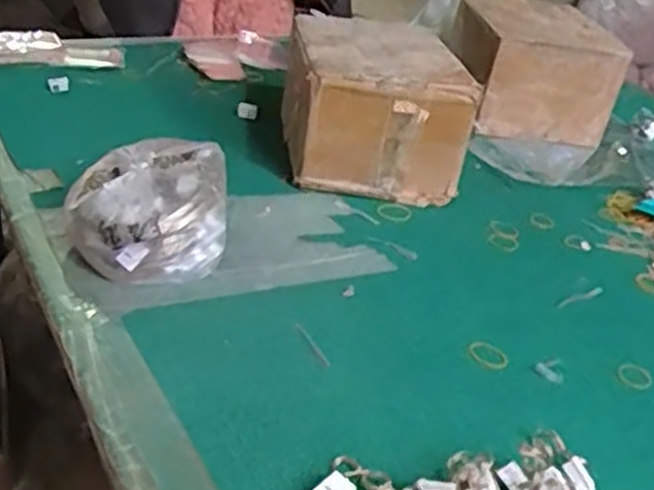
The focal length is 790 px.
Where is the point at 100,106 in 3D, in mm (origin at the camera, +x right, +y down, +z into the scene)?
(-342, -210, 1163)

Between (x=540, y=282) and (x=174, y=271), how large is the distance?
395 millimetres

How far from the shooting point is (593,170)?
1.167m

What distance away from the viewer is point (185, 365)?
65.7cm

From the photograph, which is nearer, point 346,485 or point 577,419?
point 346,485

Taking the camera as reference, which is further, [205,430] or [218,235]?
[218,235]

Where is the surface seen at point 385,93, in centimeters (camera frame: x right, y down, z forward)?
(6.6, -17.4, 91.0)

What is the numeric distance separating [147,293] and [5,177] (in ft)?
0.936

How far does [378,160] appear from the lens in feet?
3.144

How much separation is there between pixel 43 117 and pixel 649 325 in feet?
2.865

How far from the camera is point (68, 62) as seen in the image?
1.226 metres

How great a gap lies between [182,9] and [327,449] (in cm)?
107.1

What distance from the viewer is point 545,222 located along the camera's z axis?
99.6 centimetres

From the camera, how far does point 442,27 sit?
1.453m

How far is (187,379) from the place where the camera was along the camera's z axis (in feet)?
2.109

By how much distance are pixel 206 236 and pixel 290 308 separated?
0.108 m

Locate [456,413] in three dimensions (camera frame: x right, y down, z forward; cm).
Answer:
(10.6, 13.9, 66.0)

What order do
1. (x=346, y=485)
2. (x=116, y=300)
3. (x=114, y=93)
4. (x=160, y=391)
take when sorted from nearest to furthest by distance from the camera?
(x=346, y=485) < (x=160, y=391) < (x=116, y=300) < (x=114, y=93)

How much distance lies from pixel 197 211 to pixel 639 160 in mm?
759

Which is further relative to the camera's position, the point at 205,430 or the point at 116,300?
the point at 116,300

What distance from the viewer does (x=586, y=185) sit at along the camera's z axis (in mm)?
1113

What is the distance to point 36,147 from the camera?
1.176 meters

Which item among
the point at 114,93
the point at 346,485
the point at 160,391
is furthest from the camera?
the point at 114,93
